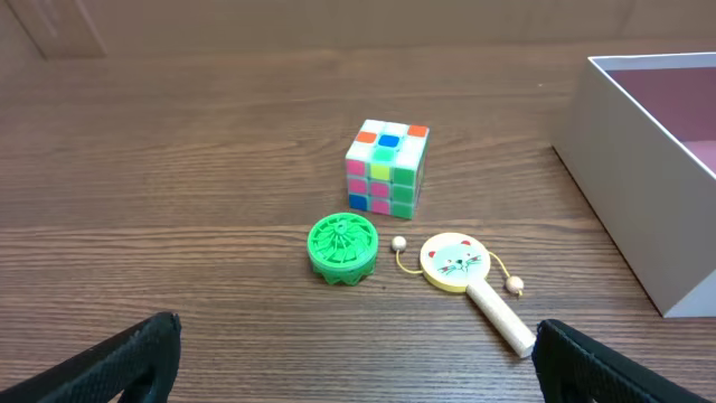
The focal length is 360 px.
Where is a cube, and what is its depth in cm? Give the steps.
Location: (386, 151)
Opposite edges: (377, 211), (391, 122)
Span in the image = √((391 − 377)² + (211 − 122)²) = 90 px
Actual span ≈ 7.6 cm
Depth = focal length × actual span / span in the image = 360 × 7.6 / 90 = 30.4 cm
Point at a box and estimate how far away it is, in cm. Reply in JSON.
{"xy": [634, 146], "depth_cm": 25.1}
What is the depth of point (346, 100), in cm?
45.4
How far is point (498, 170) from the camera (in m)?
0.347
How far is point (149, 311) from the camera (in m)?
0.254
